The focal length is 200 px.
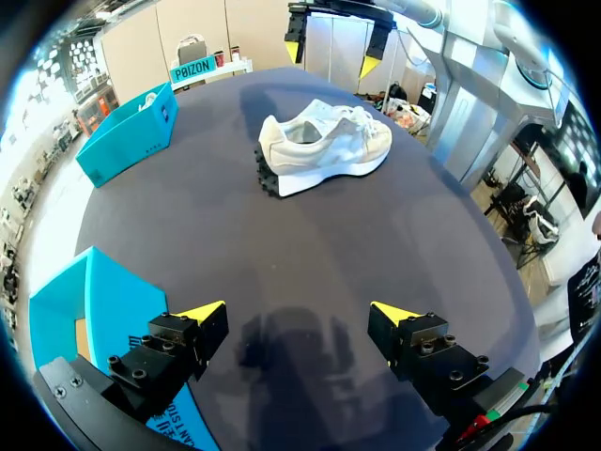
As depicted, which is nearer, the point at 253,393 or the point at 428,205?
the point at 253,393

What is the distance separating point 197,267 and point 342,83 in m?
2.74

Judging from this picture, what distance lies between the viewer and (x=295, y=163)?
0.899 feet

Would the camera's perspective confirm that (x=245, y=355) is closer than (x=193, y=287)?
Yes

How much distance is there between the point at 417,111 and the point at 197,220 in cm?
257.7

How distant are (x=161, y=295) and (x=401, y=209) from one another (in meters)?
0.40

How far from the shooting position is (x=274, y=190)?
31.2 cm

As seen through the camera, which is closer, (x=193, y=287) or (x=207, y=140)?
(x=193, y=287)

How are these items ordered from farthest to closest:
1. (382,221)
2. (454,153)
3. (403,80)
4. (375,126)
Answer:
(403,80) > (454,153) > (375,126) > (382,221)

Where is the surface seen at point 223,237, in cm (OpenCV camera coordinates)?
(-11.2, 1.1, 28.2)

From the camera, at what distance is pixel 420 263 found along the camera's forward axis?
259 mm

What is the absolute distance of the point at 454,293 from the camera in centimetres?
22.9

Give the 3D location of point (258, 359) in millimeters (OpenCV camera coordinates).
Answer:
(-47, 152, 195)

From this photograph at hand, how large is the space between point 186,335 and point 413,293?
0.27 m

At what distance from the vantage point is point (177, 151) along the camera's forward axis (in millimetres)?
411

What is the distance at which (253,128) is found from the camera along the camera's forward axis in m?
0.45

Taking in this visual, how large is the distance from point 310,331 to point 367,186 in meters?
0.26

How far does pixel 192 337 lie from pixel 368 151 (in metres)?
0.35

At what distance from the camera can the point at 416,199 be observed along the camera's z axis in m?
0.33

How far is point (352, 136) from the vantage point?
0.29 meters

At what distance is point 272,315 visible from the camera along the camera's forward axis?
22.5 centimetres

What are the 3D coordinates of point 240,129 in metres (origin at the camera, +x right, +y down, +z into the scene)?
(-0.148, -0.258, 0.447)

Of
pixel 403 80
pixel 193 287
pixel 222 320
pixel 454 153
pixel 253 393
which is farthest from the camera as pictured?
pixel 403 80
